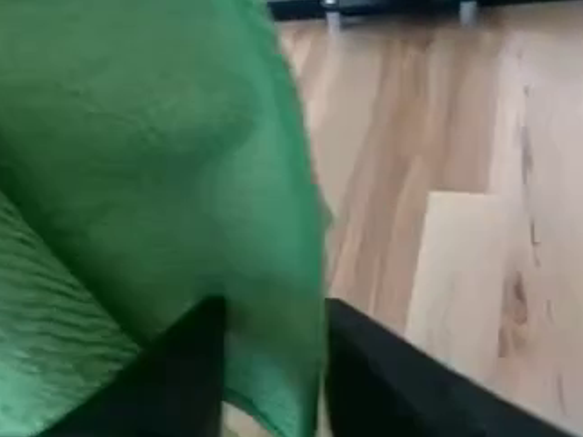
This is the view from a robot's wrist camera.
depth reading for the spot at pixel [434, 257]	33.6 cm
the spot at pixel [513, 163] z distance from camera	37.1 cm
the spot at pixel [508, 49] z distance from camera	44.6 cm
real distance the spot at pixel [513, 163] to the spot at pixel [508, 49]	11.9 cm
